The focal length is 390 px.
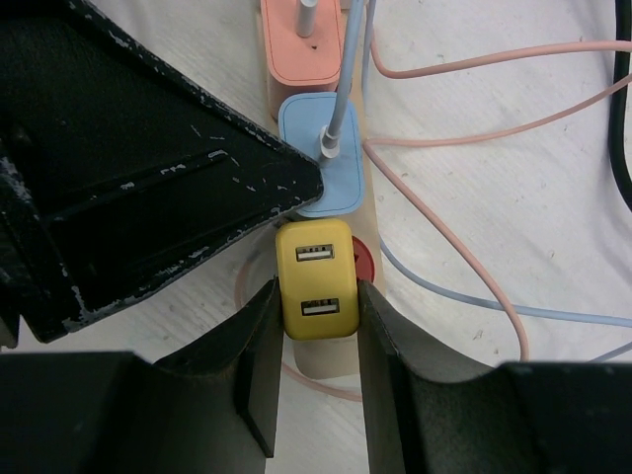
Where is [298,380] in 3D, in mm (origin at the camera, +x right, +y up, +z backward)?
(-14, -74, -208)

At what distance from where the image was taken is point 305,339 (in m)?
0.127

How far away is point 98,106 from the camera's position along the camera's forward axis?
0.268 feet

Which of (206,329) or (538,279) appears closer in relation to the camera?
(206,329)

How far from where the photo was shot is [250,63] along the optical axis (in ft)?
0.665

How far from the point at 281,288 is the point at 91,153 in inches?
2.60

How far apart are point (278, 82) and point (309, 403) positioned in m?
0.162

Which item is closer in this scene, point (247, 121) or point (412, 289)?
point (247, 121)

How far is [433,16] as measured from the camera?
21.6 centimetres

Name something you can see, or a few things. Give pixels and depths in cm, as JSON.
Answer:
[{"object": "yellow plug", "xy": [316, 278], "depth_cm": 12.5}]

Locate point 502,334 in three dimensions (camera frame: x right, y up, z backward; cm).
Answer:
(10.4, -5.3, -22.5)

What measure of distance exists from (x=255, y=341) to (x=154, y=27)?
0.607ft

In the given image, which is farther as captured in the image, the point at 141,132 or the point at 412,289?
the point at 412,289

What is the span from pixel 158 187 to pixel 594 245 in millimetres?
248

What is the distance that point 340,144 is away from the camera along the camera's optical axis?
0.428 feet

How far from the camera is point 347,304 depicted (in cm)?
12.6

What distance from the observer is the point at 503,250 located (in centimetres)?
22.4

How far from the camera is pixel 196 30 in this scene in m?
0.199
